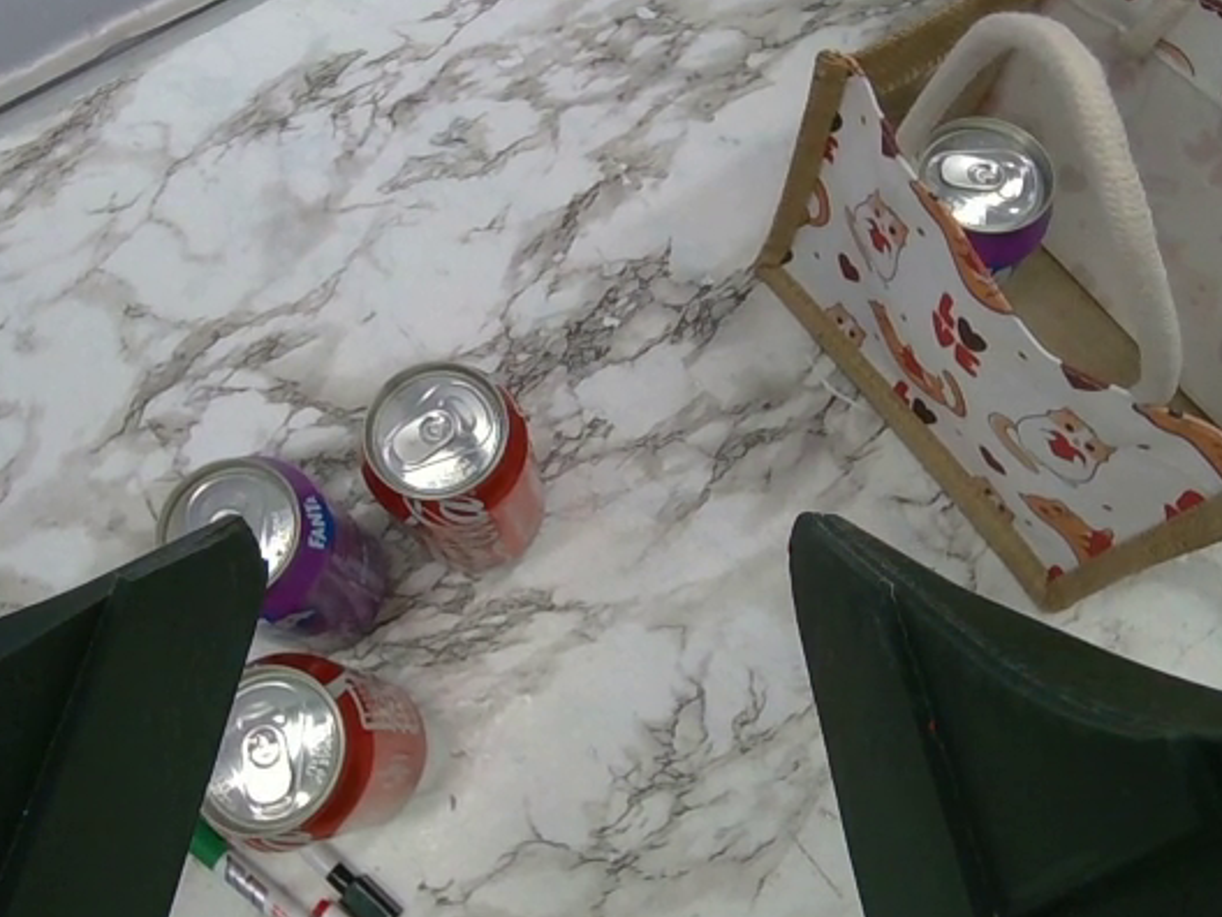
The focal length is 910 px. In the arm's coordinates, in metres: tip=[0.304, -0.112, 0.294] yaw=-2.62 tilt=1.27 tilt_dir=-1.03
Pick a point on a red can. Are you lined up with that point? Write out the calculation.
Red can: pixel (450, 457)
Going straight down, the gripper lands at: (584, 701)
Offset right in the image ≈ -0.044 m
Offset up in the image ≈ 0.075 m
Image right, in the arm's axes = (cos(yaw), sin(yaw)) = (cos(-2.62), sin(-2.62)) = (-0.867, -0.498)
Image up, in the arm's axes = (-sin(yaw), cos(yaw)) = (0.498, -0.867)
Move = offset right × image right + offset up × image up = -0.044 × (-0.867, -0.498) + 0.075 × (0.498, -0.867) = (0.075, -0.043) m
Target = tip + move = (0.304, -0.112) + (0.075, -0.043) = (0.379, -0.155) m
Length of the move = √(0.075² + (-0.043)²) = 0.086 m
Lined up (within 0.02 m)? 0.086 ≥ 0.02, so no
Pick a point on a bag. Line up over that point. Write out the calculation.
Bag: pixel (1031, 397)
Going straight down, the gripper lands at: (584, 701)
Offset right in the image ≈ 0.164 m
Offset up in the image ≈ 0.090 m
Image right, in the arm's axes = (cos(yaw), sin(yaw)) = (cos(-2.62), sin(-2.62)) = (-0.867, -0.498)
Image up, in the arm's axes = (-sin(yaw), cos(yaw)) = (0.498, -0.867)
Move = offset right × image right + offset up × image up = 0.164 × (-0.867, -0.498) + 0.090 × (0.498, -0.867) = (-0.097, -0.160) m
Target = tip + move = (0.304, -0.112) + (-0.097, -0.160) = (0.207, -0.272) m
Length of the move = √((-0.097)² + (-0.160)²) = 0.187 m
Lined up to begin with (within 0.02 m)? 0.187 ≥ 0.02, so no
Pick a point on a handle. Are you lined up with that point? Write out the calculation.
Handle: pixel (1000, 33)
Going straight down, the gripper lands at: (584, 701)
Offset right in the image ≈ 0.122 m
Offset up in the image ≈ 0.149 m
Image right, in the arm's axes = (cos(yaw), sin(yaw)) = (cos(-2.62), sin(-2.62)) = (-0.867, -0.498)
Image up, in the arm's axes = (-sin(yaw), cos(yaw)) = (0.498, -0.867)
Move = offset right × image right + offset up × image up = 0.122 × (-0.867, -0.498) + 0.149 × (0.498, -0.867) = (-0.032, -0.190) m
Target = tip + move = (0.304, -0.112) + (-0.032, -0.190) = (0.272, -0.302) m
Length of the move = √((-0.032)² + (-0.190)²) = 0.193 m
Lined up (within 0.02 m)? 0.193 ≥ 0.02, so no
